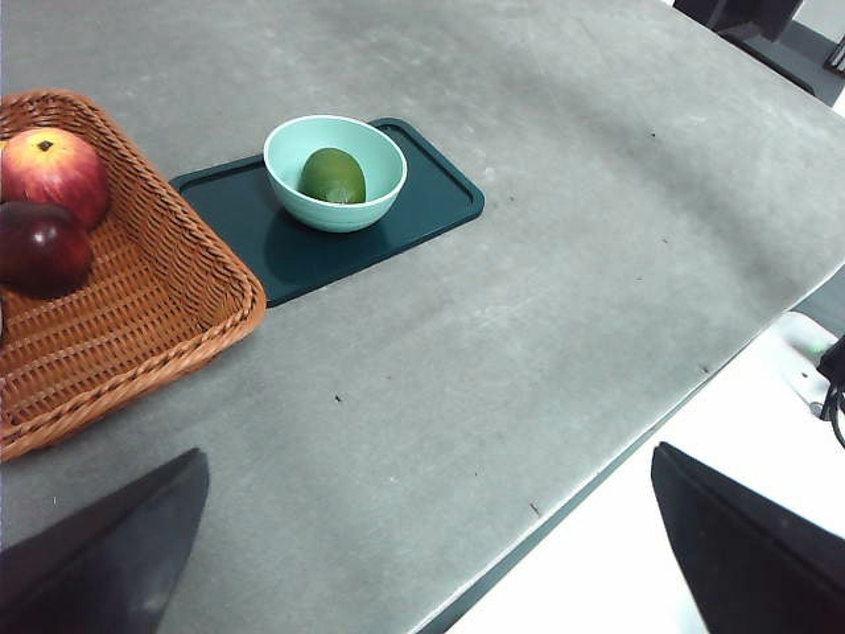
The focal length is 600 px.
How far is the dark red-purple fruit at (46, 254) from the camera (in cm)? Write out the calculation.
Real size ≈ 6.4 cm
Edges: (46, 204), (46, 297)
Apparent size = 297 - 204 = 93 px
Depth = focal length · real size / apparent size = 600 · 6.4 / 93 = 41.3 cm
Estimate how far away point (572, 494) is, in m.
0.423
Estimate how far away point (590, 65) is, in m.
0.833
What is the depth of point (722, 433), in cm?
48.8
